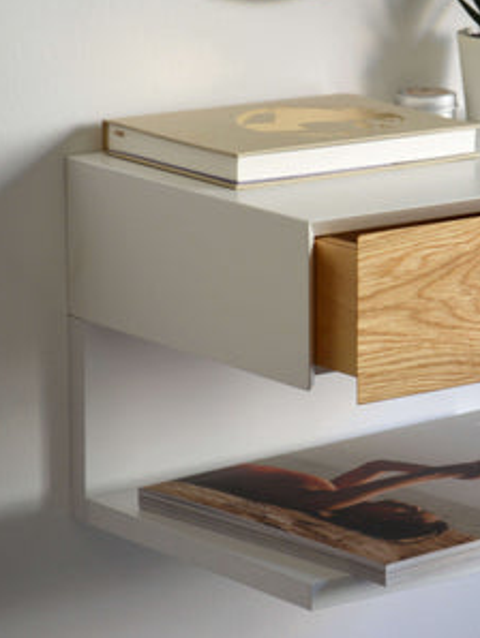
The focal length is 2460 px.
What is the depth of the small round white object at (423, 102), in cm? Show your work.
Endpoints: (400, 91), (458, 107)
Real span: about 5.5 cm
Apparent span = sqrt((458 - 400)^2 + (107 - 91)^2) = 60 px
Depth = focal length * real span / apparent span = 2460 * 5.5 / 60 = 225.5 cm
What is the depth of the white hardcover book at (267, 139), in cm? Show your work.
Endpoints: (125, 158), (458, 120)
Real span: about 27.8 cm
Apparent span = sqrt((458 - 125)^2 + (158 - 120)^2) = 335 px
Depth = focal length * real span / apparent span = 2460 * 27.8 / 335 = 204.1 cm
